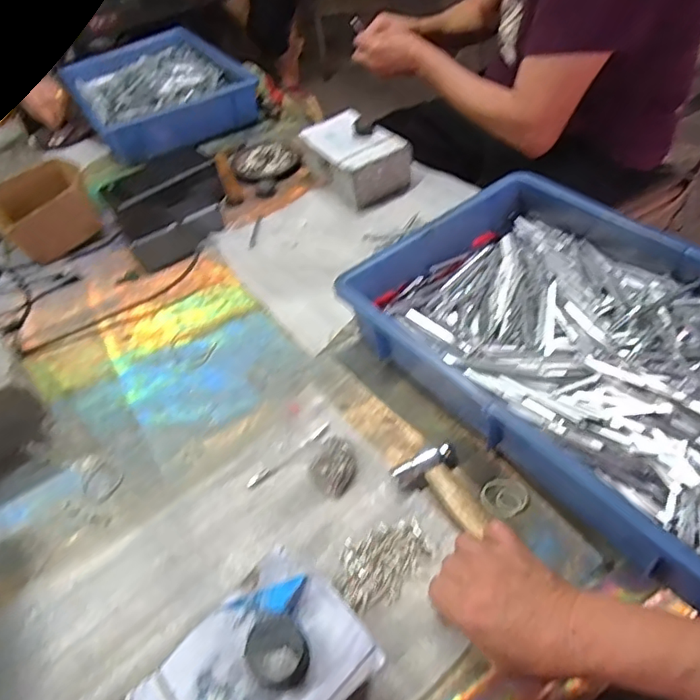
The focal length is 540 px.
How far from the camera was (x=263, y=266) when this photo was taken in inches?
26.83

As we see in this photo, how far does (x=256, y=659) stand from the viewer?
33.5cm

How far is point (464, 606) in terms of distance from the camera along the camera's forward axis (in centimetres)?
35.1

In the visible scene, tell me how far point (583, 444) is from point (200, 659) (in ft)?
1.054

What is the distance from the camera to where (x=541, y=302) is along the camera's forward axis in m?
0.549

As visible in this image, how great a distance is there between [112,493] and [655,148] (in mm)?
890

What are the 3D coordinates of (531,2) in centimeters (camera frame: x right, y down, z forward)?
(25.6, -48.9, 76.2)

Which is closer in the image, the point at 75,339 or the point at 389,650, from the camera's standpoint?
the point at 389,650

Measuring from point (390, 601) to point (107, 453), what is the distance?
0.303m

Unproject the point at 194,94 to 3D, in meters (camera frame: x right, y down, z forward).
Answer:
(-0.276, -0.453, 0.962)

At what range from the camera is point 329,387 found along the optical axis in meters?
0.552

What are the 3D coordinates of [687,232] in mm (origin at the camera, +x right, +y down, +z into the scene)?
(881, -307, 1414)

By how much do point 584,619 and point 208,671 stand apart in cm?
23.8

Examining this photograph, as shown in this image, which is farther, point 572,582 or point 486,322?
point 486,322

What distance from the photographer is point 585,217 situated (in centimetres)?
59.5

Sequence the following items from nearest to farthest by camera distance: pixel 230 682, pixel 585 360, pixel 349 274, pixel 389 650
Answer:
pixel 230 682 → pixel 389 650 → pixel 585 360 → pixel 349 274

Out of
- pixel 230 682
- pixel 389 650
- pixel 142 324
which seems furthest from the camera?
pixel 142 324

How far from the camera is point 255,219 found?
0.761 metres

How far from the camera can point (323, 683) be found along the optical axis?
0.339m

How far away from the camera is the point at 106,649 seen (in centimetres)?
39.5

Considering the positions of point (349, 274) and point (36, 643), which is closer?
point (36, 643)

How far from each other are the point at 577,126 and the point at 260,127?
529 millimetres

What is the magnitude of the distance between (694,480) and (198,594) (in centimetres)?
37.6
